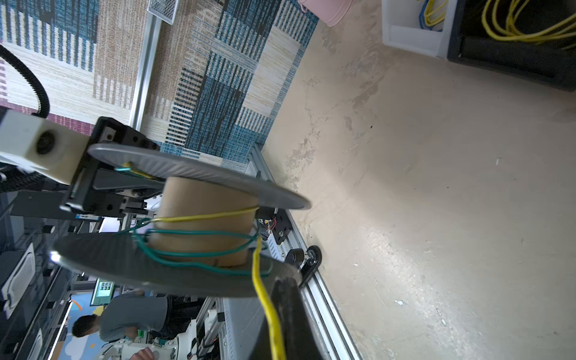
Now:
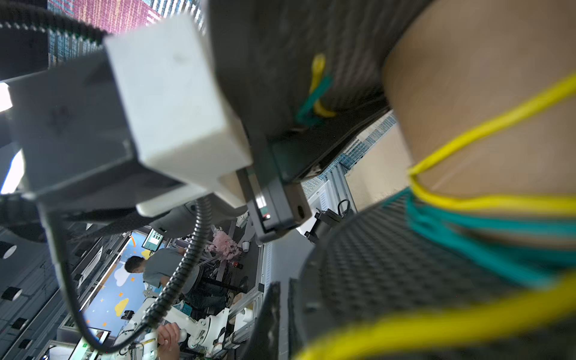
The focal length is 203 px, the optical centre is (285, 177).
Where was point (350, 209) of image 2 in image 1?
[268, 180]
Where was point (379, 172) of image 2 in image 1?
[282, 139]
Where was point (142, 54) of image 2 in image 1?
out of view
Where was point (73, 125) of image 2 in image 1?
out of view
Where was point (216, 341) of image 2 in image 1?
[189, 355]
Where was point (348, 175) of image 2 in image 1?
[263, 151]
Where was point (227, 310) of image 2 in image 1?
[194, 321]
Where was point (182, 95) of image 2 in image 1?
out of view
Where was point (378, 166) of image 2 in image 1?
[281, 134]
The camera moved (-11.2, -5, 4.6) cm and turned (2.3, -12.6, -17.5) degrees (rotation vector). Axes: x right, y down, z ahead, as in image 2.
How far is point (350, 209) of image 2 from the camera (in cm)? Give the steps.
Same point in image 1: (268, 180)
Lens distortion: small
Without the rotation = (268, 180) rotated by (-2.3, 12.6, 17.5) degrees = (311, 190)
Shift in x = 311 − 350 = -39 px
Pixels from centre = 311 − 285 = 26 px
Depth = (focal length × move right − pixels from centre × move ahead) / shift = (203 × (-11.2) − 26 × 4.6) / (-39) = (-2273.6 − 119.6) / (-39) = -2393.2 / (-39) = 61.4 cm
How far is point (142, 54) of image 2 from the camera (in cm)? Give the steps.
Same point in image 1: out of view, so can't triangulate
Depth by eye ≈ 4.2 cm
